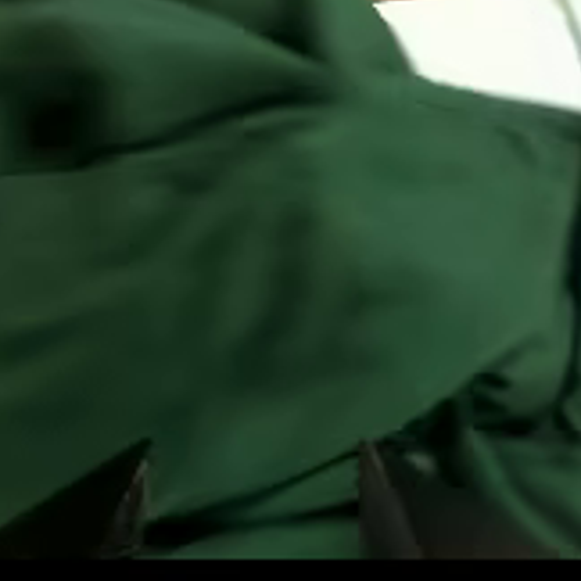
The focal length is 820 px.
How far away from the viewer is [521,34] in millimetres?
369

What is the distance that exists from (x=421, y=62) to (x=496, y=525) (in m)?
0.251

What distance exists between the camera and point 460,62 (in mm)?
358

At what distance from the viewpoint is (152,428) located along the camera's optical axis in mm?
259

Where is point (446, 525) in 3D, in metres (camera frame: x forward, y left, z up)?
(0.145, -0.027, -0.041)

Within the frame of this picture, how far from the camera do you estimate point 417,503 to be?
154 mm

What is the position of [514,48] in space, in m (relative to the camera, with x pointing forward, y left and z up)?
(0.366, -0.097, 0.105)

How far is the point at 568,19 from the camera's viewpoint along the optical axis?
37.6 cm

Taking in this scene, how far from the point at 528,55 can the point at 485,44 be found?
0.065 ft

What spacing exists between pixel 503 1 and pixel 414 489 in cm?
27.9

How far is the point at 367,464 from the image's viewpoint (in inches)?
7.30

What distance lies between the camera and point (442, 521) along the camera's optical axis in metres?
0.147

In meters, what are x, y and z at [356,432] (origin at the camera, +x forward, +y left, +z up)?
(0.274, -0.022, -0.047)

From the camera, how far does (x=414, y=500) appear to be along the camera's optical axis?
0.512ft

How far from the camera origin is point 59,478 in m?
0.250
